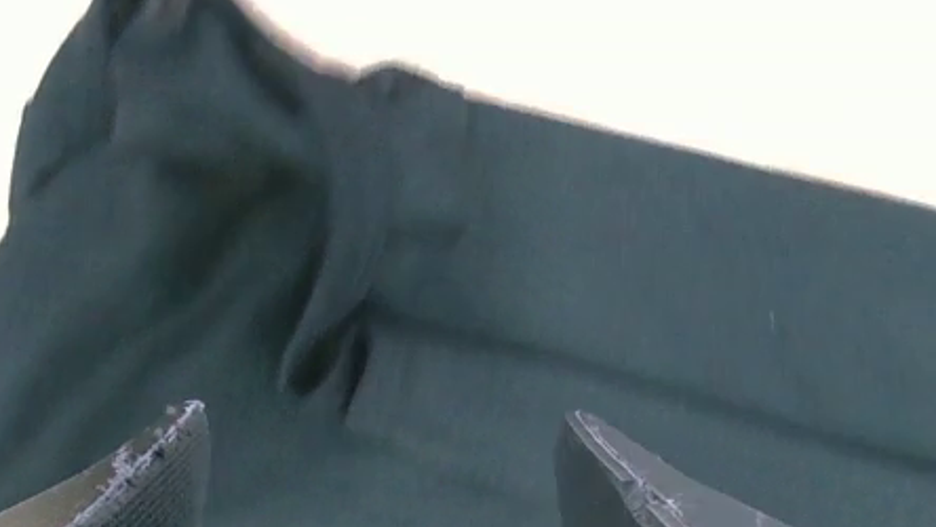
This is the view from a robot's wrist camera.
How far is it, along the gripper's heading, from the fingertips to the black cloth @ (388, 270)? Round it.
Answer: 8 centimeters in the pointing direction.
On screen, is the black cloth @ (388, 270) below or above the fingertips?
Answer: The black cloth @ (388, 270) appears above the fingertips in the picture.
